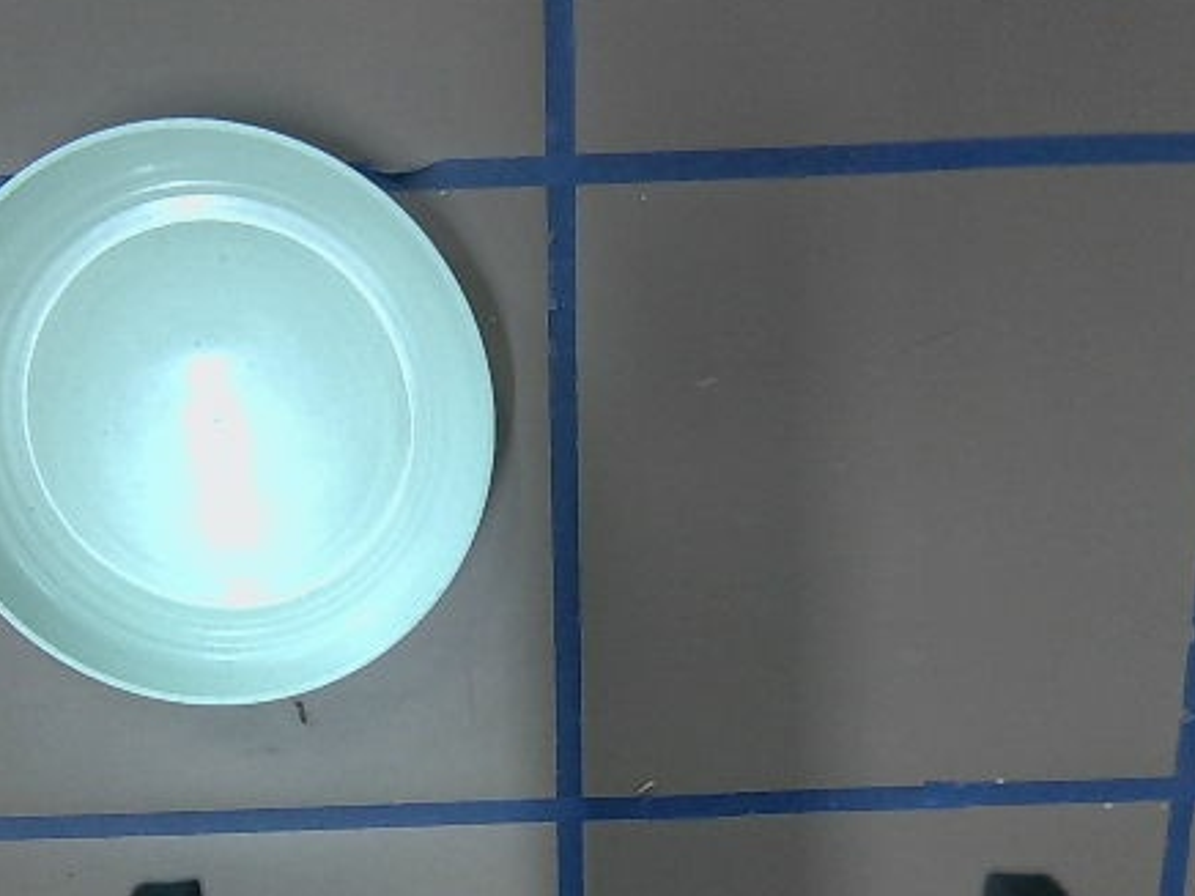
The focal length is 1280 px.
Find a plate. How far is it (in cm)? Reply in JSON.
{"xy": [206, 401], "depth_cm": 44.8}
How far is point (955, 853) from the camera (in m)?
0.503
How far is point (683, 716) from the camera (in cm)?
48.8
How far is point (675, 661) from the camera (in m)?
0.481
